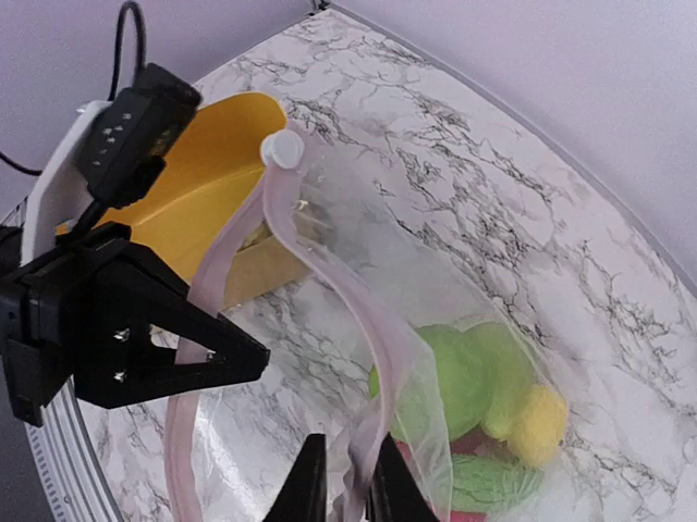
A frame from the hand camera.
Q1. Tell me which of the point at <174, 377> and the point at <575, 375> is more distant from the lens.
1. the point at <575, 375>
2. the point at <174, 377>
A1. 1

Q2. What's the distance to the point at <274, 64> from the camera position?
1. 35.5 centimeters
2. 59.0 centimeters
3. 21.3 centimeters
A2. 2

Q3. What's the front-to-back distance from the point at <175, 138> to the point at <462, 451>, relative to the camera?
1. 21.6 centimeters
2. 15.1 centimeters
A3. 2

